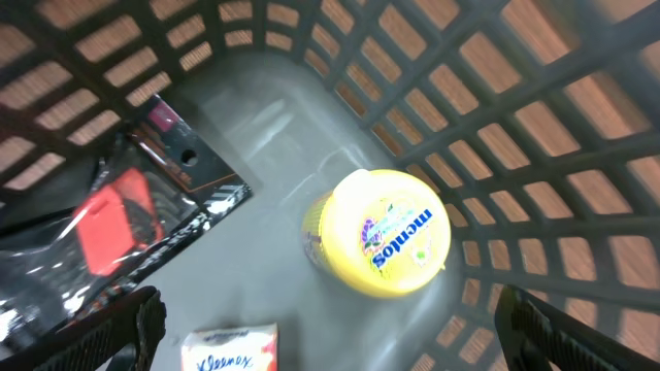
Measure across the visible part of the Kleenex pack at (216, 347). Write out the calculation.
Actual size ~ 5.3 cm
Endpoints: (182, 347), (276, 347)
Apparent size = 276 - 182 = 94 px
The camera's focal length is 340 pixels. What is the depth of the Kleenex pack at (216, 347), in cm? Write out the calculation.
Distance from the camera = focal length * actual size / apparent size = 340 * 5.3 / 94 = 19.2 cm
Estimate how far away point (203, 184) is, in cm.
19.9
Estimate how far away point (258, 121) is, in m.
0.219
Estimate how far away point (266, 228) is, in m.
0.213
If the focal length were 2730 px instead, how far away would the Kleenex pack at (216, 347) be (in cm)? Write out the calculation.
Distance from the camera = focal length * actual size / apparent size = 2730 * 5.3 / 94 = 153.9 cm
